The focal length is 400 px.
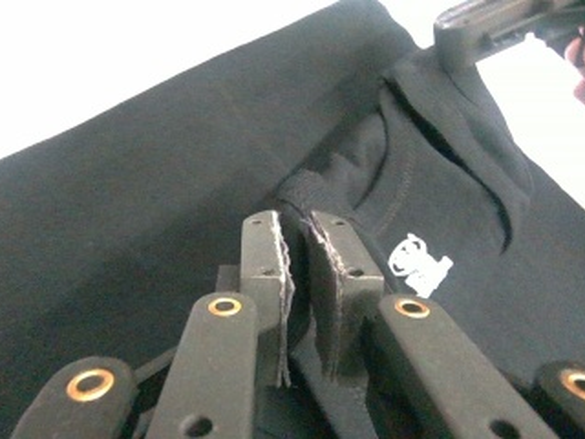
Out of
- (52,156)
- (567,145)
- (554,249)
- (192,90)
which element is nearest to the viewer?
(52,156)

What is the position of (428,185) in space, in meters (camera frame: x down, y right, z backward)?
(-0.017, 0.068, -0.206)

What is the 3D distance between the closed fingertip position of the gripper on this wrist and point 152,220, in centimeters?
6.5

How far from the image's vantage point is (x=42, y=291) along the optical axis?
122mm

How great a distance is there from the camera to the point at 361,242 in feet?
0.305

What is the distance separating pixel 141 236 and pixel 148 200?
1.7cm

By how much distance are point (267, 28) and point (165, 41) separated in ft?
0.234

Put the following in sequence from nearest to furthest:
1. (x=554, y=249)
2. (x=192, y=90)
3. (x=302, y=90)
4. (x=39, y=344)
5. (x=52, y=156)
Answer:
(x=39, y=344), (x=52, y=156), (x=192, y=90), (x=302, y=90), (x=554, y=249)

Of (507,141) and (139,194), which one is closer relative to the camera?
(139,194)

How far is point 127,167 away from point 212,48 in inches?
3.68

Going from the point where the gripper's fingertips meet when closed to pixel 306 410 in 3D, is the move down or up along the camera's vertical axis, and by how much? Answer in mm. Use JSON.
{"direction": "down", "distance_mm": 55}

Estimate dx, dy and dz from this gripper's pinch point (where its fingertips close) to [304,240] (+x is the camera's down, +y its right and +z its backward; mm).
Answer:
(-2, 4, 5)

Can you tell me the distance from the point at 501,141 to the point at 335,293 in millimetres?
193

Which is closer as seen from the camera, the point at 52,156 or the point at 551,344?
the point at 52,156

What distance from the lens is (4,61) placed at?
151 mm

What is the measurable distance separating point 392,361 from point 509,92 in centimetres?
35.6

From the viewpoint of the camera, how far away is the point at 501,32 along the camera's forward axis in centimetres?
20.1

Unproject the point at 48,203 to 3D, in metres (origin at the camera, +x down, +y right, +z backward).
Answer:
(-0.006, -0.088, -0.135)

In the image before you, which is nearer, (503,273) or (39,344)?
(39,344)

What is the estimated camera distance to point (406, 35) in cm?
31.2

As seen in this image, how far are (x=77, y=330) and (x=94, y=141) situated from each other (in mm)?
75

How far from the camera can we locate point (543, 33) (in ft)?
0.696

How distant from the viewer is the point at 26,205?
13.1 cm

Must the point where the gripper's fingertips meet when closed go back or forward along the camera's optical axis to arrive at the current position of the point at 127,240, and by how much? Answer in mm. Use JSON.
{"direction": "forward", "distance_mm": 28}

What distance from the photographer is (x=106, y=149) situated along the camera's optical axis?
15.5cm

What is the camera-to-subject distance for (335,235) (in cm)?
9.5

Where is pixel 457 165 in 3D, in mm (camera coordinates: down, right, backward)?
(-29, 88, -220)
